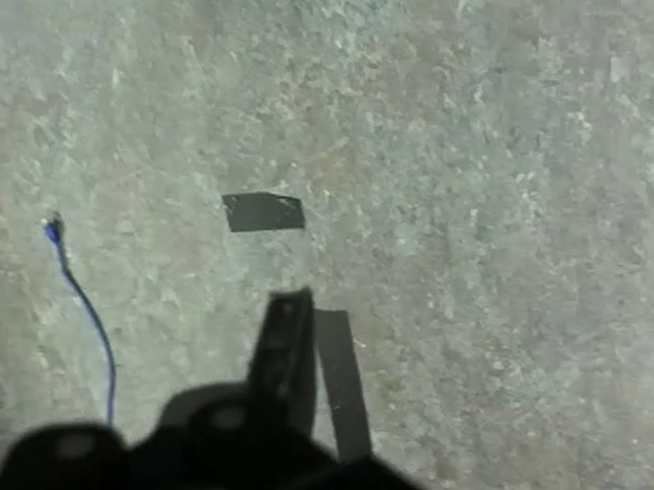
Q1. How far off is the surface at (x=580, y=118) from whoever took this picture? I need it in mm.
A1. 872 mm.

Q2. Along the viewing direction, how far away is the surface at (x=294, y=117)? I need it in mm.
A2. 984 mm.

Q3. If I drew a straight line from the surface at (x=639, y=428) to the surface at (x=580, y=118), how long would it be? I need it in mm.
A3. 380 mm.

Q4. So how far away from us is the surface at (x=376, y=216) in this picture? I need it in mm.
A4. 1003 mm.

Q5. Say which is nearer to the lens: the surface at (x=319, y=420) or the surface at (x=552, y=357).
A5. The surface at (x=552, y=357).

